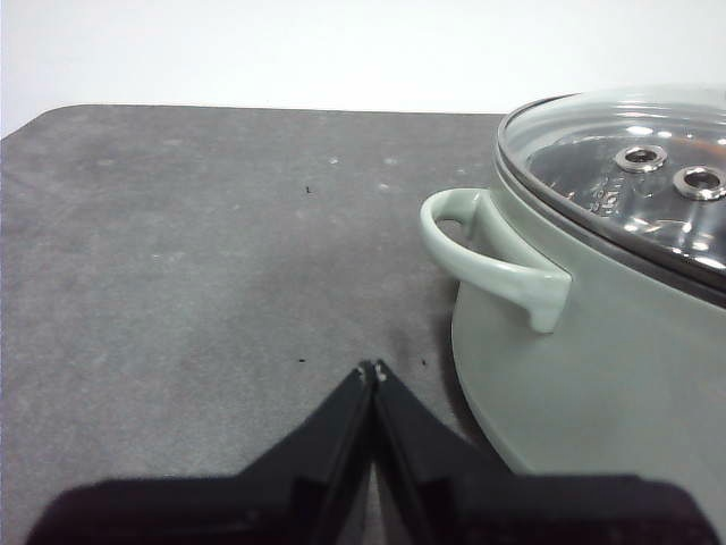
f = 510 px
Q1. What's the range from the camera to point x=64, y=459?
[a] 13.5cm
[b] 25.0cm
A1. [b] 25.0cm

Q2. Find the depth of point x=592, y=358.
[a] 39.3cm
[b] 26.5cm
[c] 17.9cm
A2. [c] 17.9cm

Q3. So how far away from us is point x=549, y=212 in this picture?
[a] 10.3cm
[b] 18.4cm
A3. [b] 18.4cm

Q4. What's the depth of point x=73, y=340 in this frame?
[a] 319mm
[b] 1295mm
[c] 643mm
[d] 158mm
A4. [a] 319mm

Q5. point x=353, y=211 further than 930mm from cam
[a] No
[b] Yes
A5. [a] No

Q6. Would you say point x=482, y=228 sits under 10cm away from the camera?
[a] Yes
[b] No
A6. [b] No

